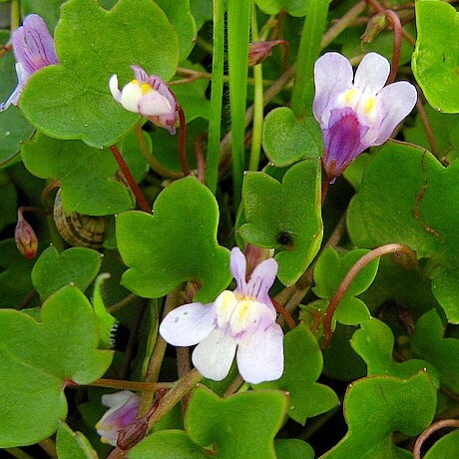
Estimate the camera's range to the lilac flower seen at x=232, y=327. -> 10.6 cm.
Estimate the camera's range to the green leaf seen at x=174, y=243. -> 11.5 cm.
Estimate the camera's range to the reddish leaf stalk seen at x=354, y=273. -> 11.2 cm.
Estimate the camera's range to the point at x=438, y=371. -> 12.1 cm.
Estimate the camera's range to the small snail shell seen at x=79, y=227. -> 12.9 cm.
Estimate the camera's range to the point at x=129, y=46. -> 12.1 cm.
